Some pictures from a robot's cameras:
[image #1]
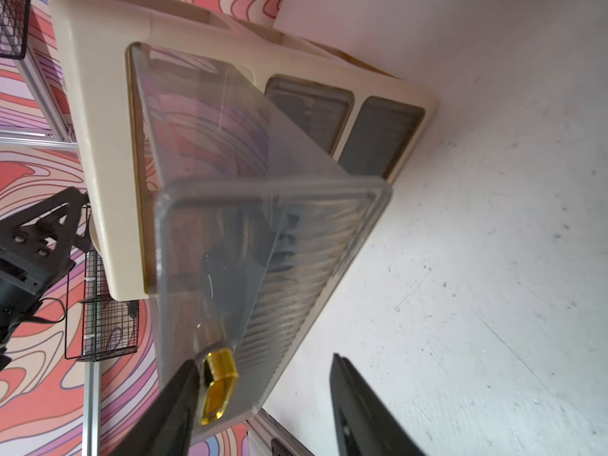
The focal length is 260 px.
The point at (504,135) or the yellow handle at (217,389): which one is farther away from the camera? the point at (504,135)
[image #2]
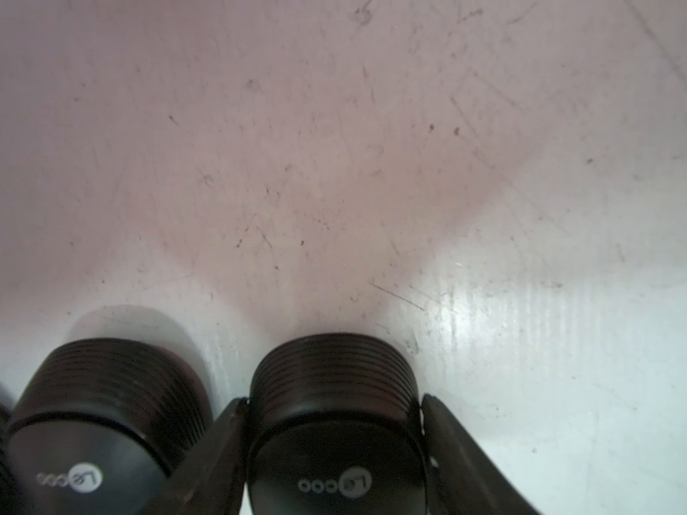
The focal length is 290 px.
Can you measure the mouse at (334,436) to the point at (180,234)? 0.079 m
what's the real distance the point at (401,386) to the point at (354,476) 0.027 m
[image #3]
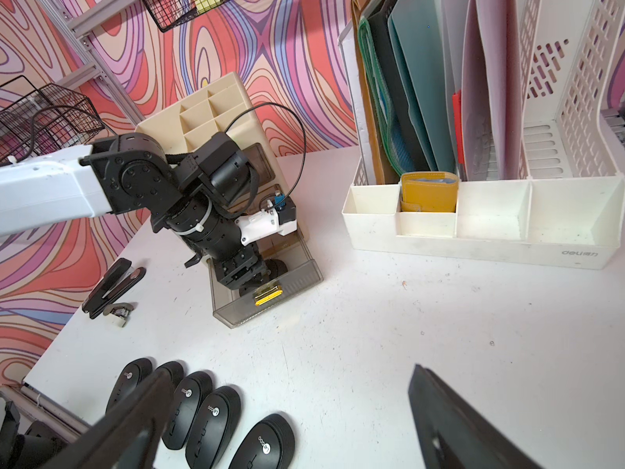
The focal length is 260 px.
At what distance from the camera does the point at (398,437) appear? 0.321 m
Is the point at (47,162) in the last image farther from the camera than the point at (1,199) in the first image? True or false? false
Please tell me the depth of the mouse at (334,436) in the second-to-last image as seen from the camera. 0.079 m
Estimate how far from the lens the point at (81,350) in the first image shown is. 0.528 m
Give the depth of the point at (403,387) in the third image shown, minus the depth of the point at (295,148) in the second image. 0.259 m
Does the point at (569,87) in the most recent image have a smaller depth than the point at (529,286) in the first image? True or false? false
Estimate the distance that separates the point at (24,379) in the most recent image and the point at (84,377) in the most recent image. 0.193 m
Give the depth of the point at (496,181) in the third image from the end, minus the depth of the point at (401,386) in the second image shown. 0.112 m
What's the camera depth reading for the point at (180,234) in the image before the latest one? 0.099 m
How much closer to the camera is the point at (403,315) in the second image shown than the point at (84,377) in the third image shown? 0.393 m
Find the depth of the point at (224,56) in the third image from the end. 0.143 m
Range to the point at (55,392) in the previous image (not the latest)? 0.086 m
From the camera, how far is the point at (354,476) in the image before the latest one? 0.082 m
